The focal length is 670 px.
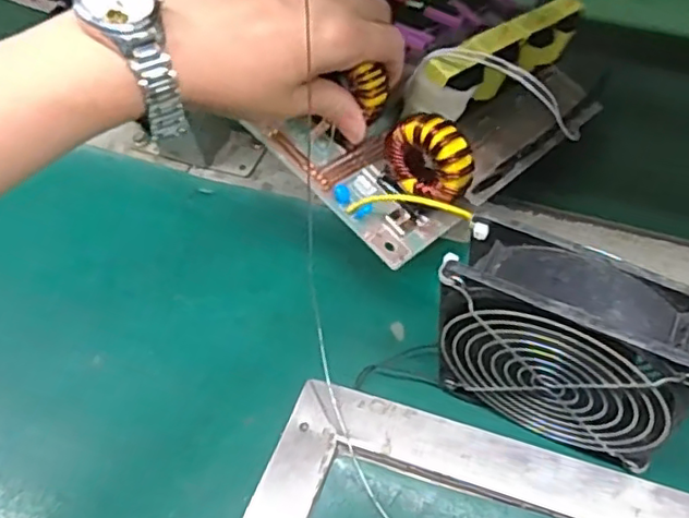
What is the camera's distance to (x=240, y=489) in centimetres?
35.7

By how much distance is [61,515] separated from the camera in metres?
0.366

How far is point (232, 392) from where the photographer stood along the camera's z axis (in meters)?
0.395

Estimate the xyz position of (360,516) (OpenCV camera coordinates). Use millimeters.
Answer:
(9, 134, 345)

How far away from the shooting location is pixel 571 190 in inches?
19.43

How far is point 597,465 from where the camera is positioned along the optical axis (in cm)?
34.3

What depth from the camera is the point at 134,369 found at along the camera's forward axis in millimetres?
412

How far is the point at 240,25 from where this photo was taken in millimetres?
303

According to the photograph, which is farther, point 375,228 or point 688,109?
point 688,109

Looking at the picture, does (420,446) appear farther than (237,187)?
No

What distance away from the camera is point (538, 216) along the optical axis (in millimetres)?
448

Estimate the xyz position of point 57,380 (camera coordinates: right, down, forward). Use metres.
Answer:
(-0.167, 0.071, 0.412)

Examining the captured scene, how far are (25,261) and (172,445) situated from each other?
0.551 ft

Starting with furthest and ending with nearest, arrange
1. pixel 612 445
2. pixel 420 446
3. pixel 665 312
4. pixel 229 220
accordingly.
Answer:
pixel 229 220
pixel 420 446
pixel 612 445
pixel 665 312

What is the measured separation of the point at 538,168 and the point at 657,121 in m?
0.096

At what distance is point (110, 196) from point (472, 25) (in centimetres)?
27.5

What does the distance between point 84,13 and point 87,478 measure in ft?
0.786

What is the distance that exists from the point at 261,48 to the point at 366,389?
19.2 cm

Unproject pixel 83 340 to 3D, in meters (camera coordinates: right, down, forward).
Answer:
(-0.156, 0.050, 0.424)

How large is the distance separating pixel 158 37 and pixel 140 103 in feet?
0.088

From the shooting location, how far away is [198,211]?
0.483 meters

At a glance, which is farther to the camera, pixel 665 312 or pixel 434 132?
pixel 434 132

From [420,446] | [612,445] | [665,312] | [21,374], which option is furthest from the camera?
[21,374]
